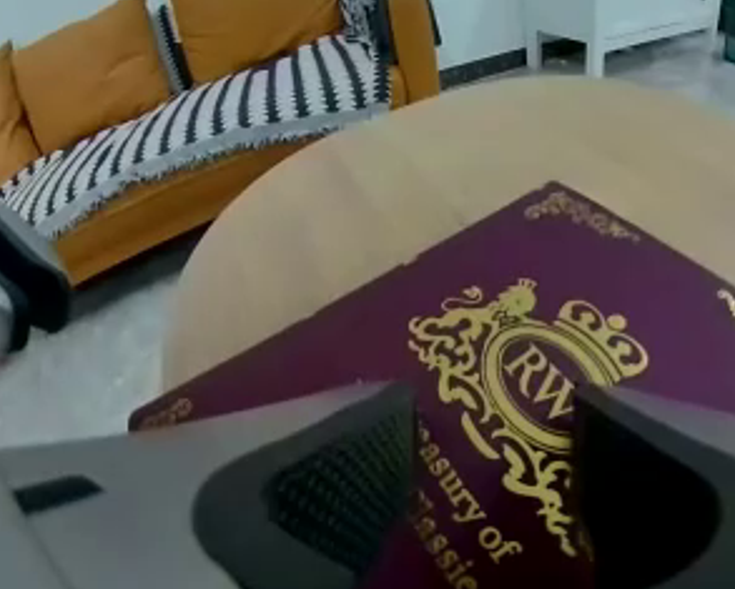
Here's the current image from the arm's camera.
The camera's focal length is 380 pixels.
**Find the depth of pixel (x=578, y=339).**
11.0 cm.

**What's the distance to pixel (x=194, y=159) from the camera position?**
82.7 cm.

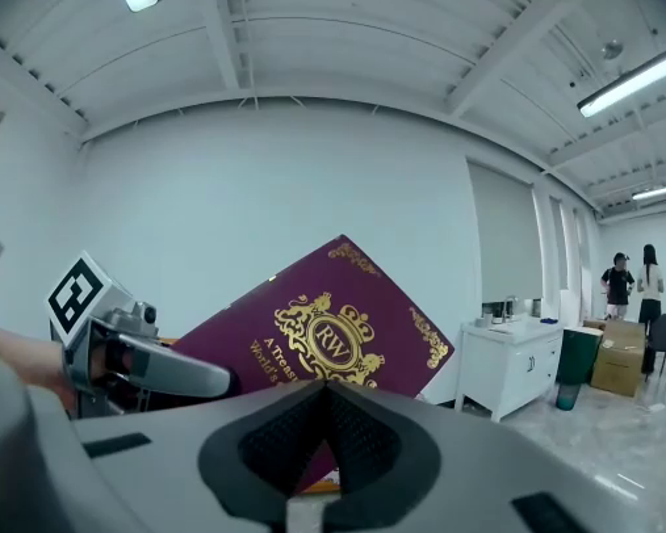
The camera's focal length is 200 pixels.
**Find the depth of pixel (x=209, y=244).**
127.5 cm.

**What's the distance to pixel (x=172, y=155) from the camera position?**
128.7 cm.

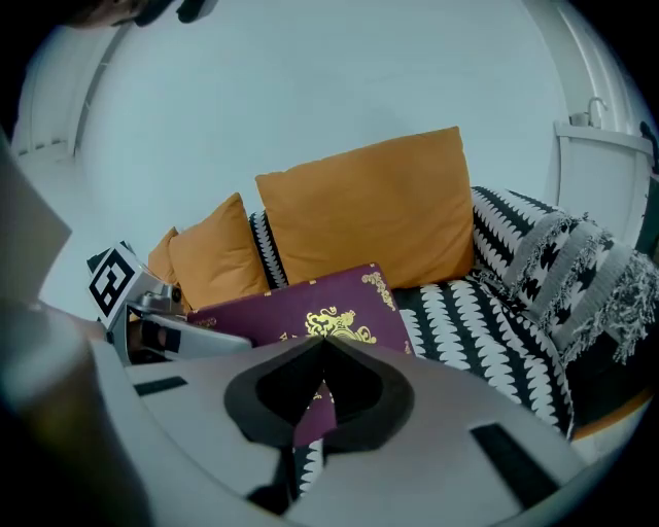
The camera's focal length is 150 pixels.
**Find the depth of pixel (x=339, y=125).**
38.8 cm.

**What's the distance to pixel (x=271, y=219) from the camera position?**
37.8 cm.

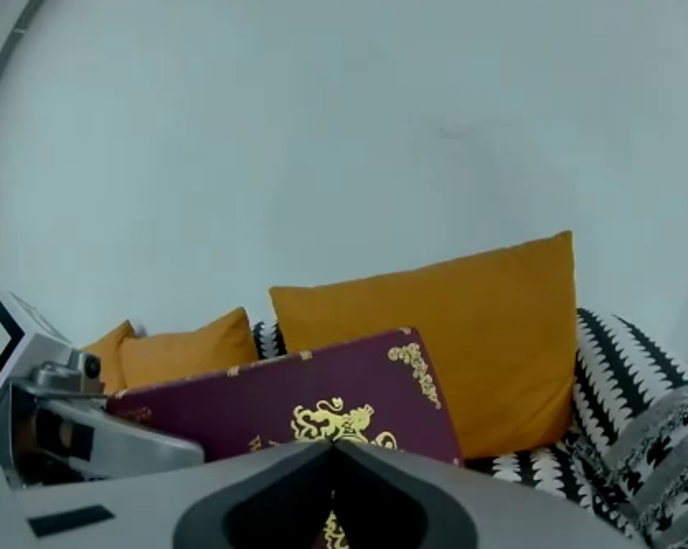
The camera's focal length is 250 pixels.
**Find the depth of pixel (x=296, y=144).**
51.8 cm.

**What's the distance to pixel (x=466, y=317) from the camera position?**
35.2 cm.

